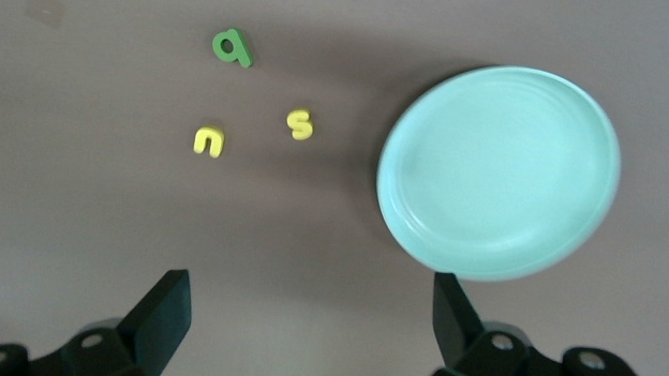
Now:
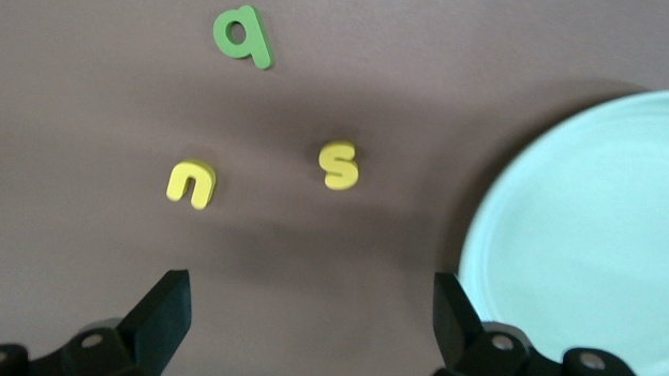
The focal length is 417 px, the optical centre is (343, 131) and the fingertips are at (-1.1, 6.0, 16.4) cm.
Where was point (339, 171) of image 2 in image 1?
[300, 128]
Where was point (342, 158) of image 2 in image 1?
[302, 120]
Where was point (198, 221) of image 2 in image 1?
[214, 166]
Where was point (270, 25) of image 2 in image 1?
[250, 39]
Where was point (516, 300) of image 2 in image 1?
[421, 201]
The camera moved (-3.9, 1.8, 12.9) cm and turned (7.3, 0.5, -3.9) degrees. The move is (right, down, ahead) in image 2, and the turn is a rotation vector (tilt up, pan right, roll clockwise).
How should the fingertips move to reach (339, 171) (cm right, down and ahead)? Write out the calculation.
Same point in image 1: (300, 128)
Lens distortion: small
Corrected for the turn = (300, 128) rotated by (-7.3, -0.5, 3.9) degrees = (294, 178)
Disparity in x = 294 - 339 = -45 px
Pixels from centre = 294 - 343 = -49 px
Depth = (focal length · move right - pixels from centre · move ahead) / disparity = (417 · (-3.9) - (-49) · 12.9) / (-45) = (-1626.3 - (-632.1)) / (-45) = -994.2 / (-45) = 22.1 cm
Right of the camera = (x - centre x) · depth / focal length = (339 - 343) · 22.1 / 417 = -0.2 cm
Down from the camera = (y - centre y) · depth / focal length = (171 - 131) · 22.1 / 417 = 2.1 cm
From the fingertips = (right, down, depth) - fingertips = (-0.2, 2.1, 22.1) - (-1.1, 6.0, 16.4) = (0.9, -3.9, 5.7) cm
If I closed now, would that point be between the fingertips? no
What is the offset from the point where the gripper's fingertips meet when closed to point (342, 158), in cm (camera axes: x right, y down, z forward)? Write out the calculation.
Same point in image 1: (302, 120)
Lens distortion: small
Corrected for the turn = (302, 120) rotated by (-7.3, -0.5, 3.9) degrees = (297, 170)
Disparity in x = 297 - 342 = -45 px
Pixels from centre = 297 - 343 = -46 px
Depth = (focal length · move right - pixels from centre · move ahead) / disparity = (417 · (-3.9) - (-46) · 12.9) / (-45) = (-1626.3 - (-593.4)) / (-45) = -1032.9 / (-45) = 23.0 cm
Right of the camera = (x - centre x) · depth / focal length = (342 - 343) · 23.0 / 417 = -0.1 cm
Down from the camera = (y - centre y) · depth / focal length = (158 - 131) · 23.0 / 417 = 1.5 cm
From the fingertips = (right, down, depth) - fingertips = (-0.1, 1.5, 23.0) - (-1.1, 6.0, 16.4) = (1.0, -4.5, 6.6) cm
If I closed now, would that point be between the fingertips? no
